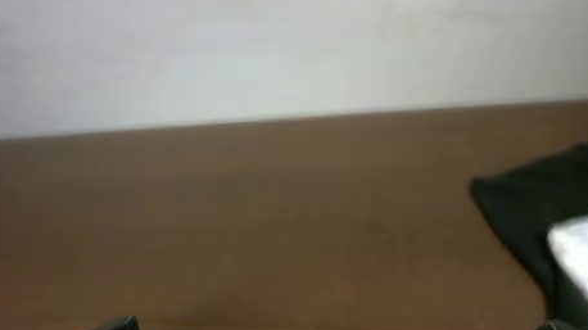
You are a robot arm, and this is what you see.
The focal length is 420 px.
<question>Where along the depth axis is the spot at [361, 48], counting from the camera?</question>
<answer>23.1 inches.</answer>
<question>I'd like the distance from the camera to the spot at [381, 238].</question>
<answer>15.2 inches.</answer>
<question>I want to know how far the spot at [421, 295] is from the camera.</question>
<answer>12.6 inches.</answer>
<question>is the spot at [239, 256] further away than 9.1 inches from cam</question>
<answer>Yes.</answer>
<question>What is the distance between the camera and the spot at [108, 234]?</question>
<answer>18.3 inches.</answer>
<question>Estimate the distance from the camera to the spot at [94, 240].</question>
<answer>18.0 inches.</answer>
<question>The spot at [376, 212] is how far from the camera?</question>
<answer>16.6 inches.</answer>
